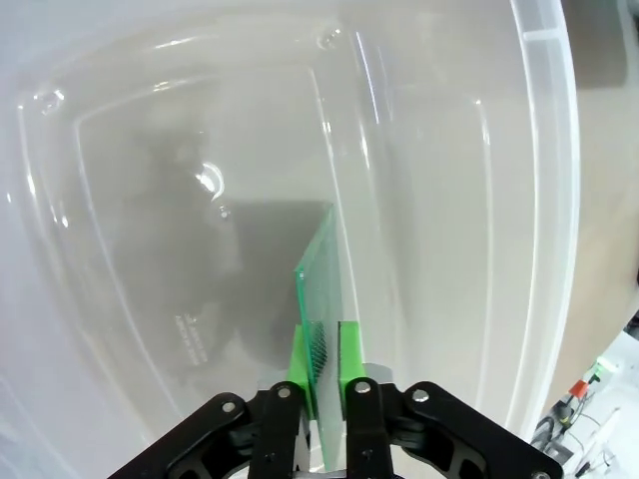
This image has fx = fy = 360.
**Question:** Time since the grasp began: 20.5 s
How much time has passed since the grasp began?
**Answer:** 20.5 seconds

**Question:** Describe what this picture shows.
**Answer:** A black gripper with green fingertips holds a thin, see-through greenish sheet over a clear plastic bin.

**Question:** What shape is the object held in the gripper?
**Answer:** It is a thin, flat sheet with straight edges.

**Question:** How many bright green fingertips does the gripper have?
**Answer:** The gripper has two bright green fingertips.

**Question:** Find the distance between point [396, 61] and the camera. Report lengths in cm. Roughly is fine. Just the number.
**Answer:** 18

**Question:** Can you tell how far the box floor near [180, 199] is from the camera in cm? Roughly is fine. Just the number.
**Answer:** 15

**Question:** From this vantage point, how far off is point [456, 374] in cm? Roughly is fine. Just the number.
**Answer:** 27

